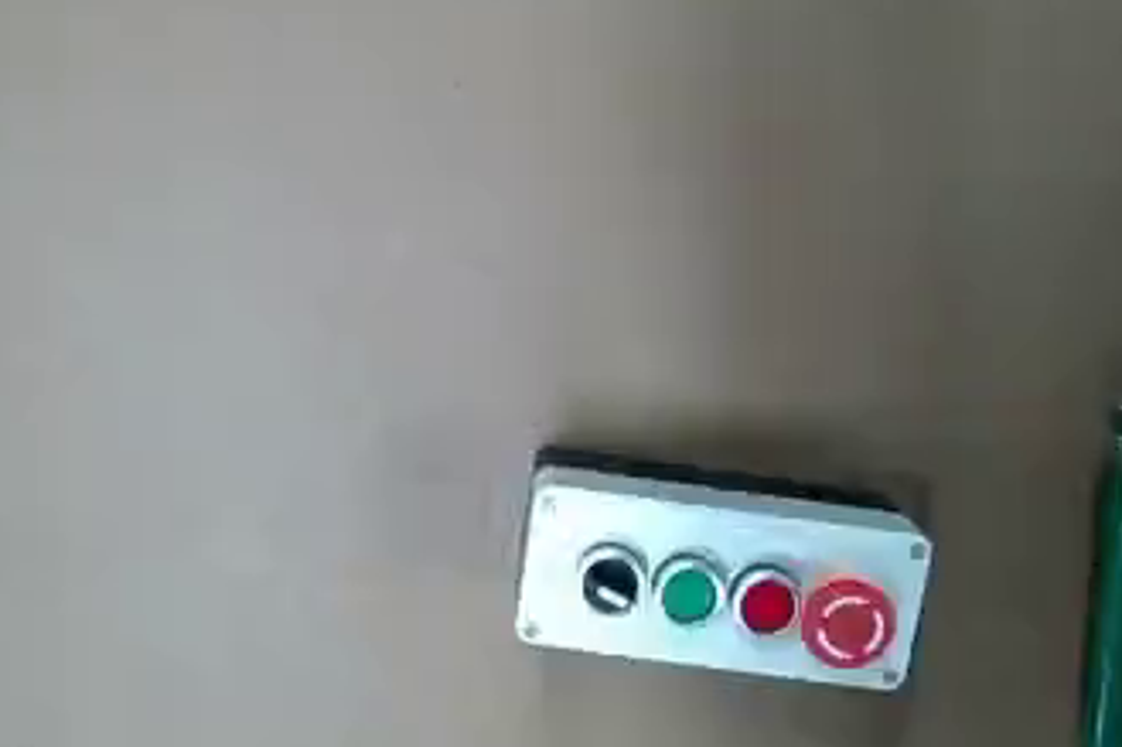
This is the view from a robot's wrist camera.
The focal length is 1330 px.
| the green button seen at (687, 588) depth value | 0.55 m. |
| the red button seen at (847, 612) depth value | 0.55 m. |
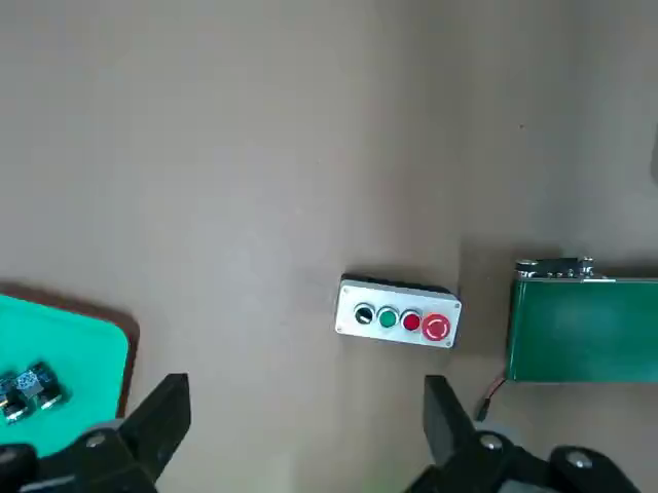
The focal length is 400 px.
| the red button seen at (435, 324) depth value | 0.54 m. |
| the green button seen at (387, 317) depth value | 0.55 m. |
